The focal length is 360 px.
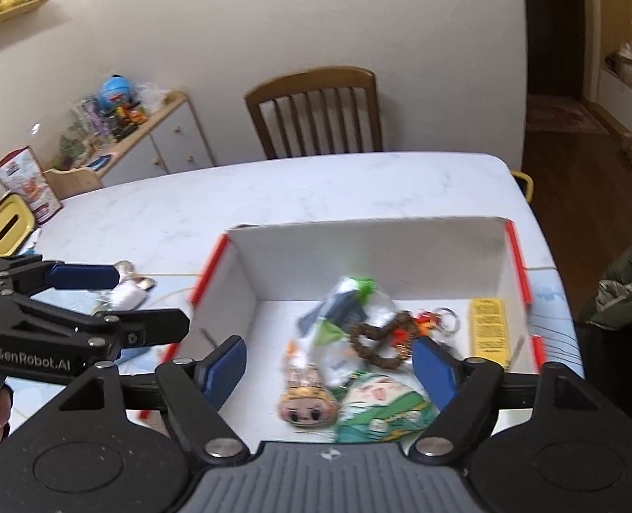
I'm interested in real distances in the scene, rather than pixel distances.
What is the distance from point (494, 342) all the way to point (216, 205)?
1.646ft

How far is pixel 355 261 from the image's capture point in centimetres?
35.3

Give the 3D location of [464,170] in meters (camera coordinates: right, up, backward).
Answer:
(0.236, 0.138, -0.527)

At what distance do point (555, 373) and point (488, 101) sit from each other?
130.4 cm

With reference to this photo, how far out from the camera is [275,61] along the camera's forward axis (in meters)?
1.143

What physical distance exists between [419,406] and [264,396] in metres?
0.154

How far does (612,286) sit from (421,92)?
897 millimetres

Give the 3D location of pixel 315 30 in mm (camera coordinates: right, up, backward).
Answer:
(-9, 764, -1042)

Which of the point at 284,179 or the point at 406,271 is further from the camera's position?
the point at 284,179

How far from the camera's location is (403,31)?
3.254 feet

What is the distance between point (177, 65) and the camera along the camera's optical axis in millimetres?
1186

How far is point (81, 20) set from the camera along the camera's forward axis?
991mm

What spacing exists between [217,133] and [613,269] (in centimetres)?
143.5

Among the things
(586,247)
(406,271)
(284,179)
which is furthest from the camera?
(586,247)

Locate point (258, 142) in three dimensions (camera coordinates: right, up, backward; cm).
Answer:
(-23.7, 46.3, -140.0)

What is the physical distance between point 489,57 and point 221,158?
1.140 m

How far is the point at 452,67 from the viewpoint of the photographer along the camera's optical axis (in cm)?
104.5

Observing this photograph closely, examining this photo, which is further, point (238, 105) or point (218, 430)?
point (238, 105)

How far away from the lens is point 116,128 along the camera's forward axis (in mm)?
1110

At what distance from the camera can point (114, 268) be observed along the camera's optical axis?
0.217 metres

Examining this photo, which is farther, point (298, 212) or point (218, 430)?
point (298, 212)

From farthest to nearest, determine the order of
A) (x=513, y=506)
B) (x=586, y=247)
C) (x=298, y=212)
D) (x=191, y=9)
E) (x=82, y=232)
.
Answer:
(x=586, y=247), (x=191, y=9), (x=82, y=232), (x=298, y=212), (x=513, y=506)

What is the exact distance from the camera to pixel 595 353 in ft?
1.735
